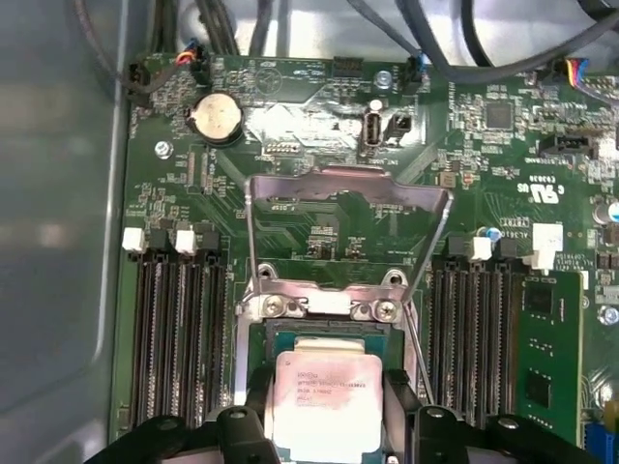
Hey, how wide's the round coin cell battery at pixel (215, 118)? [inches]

0.8 in

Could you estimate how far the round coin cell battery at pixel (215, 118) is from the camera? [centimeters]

16.1 cm

